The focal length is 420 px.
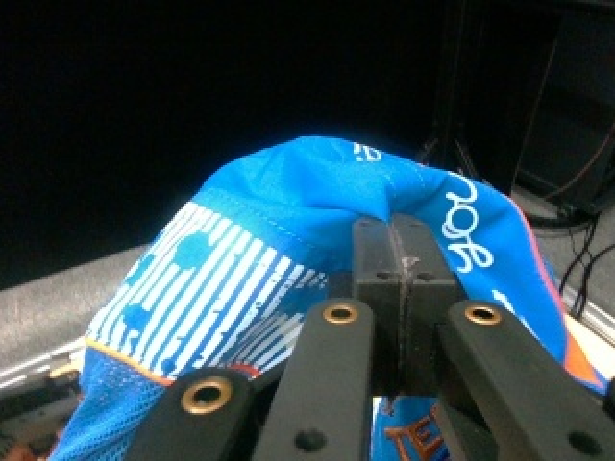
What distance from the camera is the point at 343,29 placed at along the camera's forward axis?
1.120 metres

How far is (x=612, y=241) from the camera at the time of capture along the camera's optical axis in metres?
1.400

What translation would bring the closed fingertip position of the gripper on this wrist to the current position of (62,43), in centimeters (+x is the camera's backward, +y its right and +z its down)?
(-78.7, -51.8, -39.1)

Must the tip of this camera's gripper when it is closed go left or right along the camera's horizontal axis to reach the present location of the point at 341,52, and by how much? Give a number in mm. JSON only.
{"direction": "right", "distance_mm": 76}

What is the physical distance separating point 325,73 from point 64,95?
0.636 meters

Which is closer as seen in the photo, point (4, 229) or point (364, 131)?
point (4, 229)

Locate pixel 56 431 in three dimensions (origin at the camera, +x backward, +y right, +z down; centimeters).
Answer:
(-29.7, -16.8, 13.6)

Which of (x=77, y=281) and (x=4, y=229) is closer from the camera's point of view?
(x=4, y=229)

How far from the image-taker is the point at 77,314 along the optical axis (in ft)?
3.840

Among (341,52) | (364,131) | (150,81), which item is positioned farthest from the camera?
(364,131)

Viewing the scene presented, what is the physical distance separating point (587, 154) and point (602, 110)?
0.511 feet

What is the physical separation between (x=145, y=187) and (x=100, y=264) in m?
0.321

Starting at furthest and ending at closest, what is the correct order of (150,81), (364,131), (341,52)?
(364,131)
(341,52)
(150,81)

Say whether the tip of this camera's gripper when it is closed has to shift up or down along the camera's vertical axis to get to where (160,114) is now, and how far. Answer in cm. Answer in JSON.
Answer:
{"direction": "up", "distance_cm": 29.3}

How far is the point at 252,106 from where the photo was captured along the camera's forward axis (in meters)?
1.143

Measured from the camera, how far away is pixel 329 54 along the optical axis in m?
1.145

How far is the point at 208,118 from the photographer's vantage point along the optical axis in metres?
1.115

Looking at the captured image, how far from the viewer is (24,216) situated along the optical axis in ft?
3.516

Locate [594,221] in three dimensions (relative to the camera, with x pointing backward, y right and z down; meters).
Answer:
(-1.465, 1.074, -0.033)

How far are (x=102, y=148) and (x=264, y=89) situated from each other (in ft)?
1.396

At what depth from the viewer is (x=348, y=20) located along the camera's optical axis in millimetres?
1111

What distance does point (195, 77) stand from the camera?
1.043 metres

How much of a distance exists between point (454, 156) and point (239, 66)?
0.819 m

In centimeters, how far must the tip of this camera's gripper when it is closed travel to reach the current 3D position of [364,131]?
128.3

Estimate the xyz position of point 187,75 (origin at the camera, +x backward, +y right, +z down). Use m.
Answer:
(-1.033, -0.286, -0.373)

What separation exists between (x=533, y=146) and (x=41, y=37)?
4.700 ft
